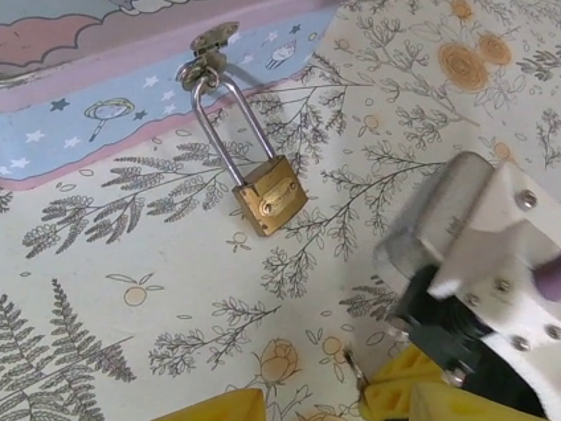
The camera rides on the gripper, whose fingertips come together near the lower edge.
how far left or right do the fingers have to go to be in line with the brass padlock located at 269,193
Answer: Left 29 millimetres
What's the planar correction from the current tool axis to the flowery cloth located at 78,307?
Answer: Left 99 millimetres and down 45 millimetres
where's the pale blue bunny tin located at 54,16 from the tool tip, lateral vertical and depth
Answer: Left 88 millimetres, up 60 millimetres and forward 102 millimetres
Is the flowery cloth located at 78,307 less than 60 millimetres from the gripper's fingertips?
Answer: No
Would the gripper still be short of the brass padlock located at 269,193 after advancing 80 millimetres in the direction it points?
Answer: Yes
